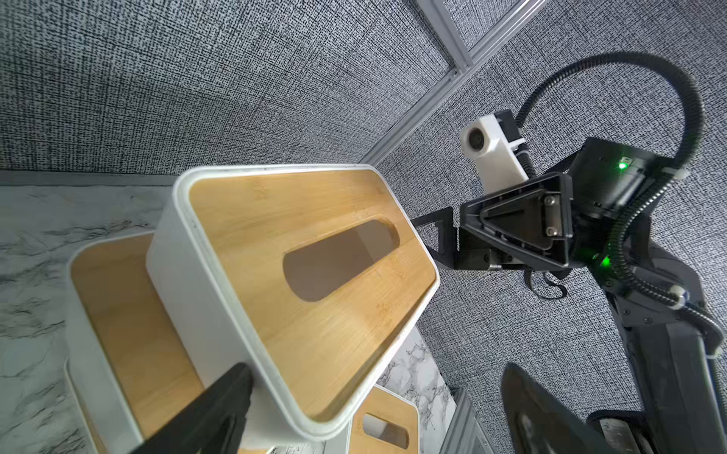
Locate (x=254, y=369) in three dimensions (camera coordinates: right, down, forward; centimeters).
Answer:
(-4.2, 4.6, 9.0)

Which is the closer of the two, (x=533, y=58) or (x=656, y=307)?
(x=656, y=307)

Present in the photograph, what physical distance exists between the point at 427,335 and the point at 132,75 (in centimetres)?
84.9

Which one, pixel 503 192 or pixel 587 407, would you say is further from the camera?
pixel 587 407

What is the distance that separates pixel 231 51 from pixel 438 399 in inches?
32.09

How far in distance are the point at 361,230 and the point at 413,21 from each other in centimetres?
46.2

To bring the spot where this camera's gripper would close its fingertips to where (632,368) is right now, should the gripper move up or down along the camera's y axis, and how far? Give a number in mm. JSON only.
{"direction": "down", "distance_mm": 89}

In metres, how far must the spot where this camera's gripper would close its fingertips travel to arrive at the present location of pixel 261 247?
0.069

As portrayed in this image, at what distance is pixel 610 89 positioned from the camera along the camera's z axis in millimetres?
524

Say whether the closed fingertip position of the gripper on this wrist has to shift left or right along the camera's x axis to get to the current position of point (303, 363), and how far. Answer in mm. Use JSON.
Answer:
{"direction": "left", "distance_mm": 28}

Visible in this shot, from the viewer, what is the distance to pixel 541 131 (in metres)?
0.593

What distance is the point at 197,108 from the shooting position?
1.310ft

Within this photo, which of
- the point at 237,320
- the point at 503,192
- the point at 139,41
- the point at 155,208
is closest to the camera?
the point at 237,320

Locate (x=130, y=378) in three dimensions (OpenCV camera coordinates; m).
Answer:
(-0.102, 0.058, 0.107)

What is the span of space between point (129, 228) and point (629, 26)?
0.942 meters

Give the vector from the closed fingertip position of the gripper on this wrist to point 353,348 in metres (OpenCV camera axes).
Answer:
(-0.009, 0.005, 0.033)

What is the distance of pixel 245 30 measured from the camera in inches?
13.53

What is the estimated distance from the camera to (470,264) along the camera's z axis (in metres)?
0.256

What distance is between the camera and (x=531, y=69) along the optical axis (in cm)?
58.8

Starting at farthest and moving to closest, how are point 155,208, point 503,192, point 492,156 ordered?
point 155,208 → point 492,156 → point 503,192

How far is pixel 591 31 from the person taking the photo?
1.730 feet

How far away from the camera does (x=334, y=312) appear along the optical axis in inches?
5.14

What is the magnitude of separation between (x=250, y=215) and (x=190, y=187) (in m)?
0.025

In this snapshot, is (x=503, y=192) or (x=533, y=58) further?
(x=533, y=58)

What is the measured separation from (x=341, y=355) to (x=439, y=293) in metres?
0.700

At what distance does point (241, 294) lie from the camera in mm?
98

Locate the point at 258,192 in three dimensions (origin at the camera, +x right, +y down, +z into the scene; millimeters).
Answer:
(-56, -18, 126)
